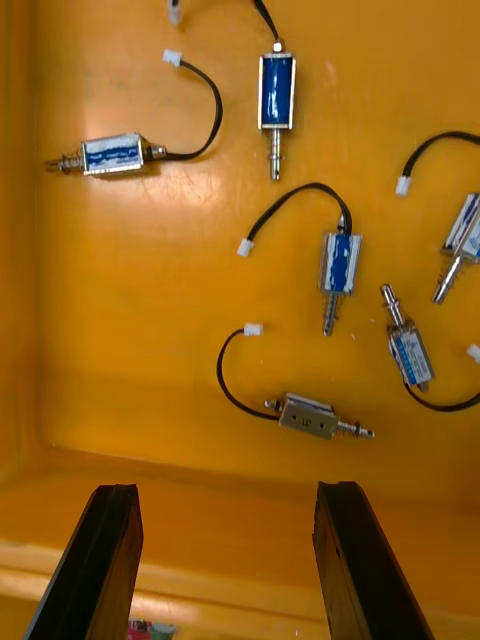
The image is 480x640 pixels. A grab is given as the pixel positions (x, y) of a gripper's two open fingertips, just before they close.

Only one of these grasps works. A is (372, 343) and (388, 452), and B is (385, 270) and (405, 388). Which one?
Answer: B

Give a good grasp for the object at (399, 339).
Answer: [[358, 353], [447, 327]]

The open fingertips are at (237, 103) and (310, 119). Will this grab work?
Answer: Yes

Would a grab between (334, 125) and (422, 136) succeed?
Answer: No

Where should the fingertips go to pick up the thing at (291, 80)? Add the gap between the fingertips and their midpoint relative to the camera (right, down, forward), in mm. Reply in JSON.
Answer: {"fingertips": [[234, 123], [314, 123]], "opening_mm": 37, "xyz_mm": [21, -88, 184]}

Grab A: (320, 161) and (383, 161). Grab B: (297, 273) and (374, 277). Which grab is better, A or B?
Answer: B

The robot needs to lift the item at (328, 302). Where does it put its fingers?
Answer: [[297, 261], [375, 264]]

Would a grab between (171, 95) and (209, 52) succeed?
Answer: Yes

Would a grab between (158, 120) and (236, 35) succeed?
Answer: Yes

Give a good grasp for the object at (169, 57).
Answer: [[170, 104], [217, 49]]

